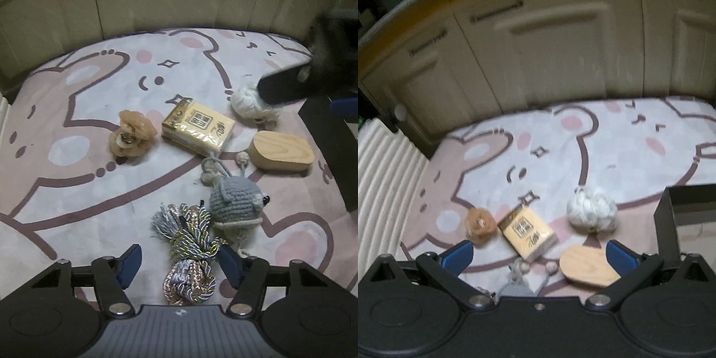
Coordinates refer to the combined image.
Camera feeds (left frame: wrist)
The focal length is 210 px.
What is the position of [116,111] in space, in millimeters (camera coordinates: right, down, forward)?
(-80, -88, 249)

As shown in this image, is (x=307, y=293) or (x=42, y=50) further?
(x=42, y=50)

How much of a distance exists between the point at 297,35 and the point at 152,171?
54.5cm

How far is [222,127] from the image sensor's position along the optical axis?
0.723ft

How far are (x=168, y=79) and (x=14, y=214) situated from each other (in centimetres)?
27.7

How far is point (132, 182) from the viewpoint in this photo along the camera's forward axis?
0.695 ft

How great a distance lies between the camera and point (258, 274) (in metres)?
0.076

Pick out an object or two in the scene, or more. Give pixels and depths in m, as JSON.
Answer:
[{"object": "white yarn ball", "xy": [250, 106], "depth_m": 0.236}, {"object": "wooden oval block", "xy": [281, 151], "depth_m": 0.217}, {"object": "black open box", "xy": [346, 154], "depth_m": 0.206}, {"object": "bear-print rug", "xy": [84, 193], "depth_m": 0.204}, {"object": "tan flower clip", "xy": [131, 137], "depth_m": 0.208}, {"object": "yellow tissue pack", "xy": [198, 127], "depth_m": 0.215}]

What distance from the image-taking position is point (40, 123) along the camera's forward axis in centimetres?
23.9

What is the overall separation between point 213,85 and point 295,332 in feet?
0.994

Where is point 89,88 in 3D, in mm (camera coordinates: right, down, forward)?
(-134, -137, 266)

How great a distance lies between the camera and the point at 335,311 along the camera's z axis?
0.136ft

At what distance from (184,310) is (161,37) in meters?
0.420

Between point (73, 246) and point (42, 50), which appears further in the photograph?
point (42, 50)

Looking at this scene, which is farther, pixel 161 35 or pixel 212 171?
pixel 161 35

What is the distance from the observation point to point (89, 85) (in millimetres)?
268

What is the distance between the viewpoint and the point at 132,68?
0.287 m

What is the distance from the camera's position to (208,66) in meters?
0.301
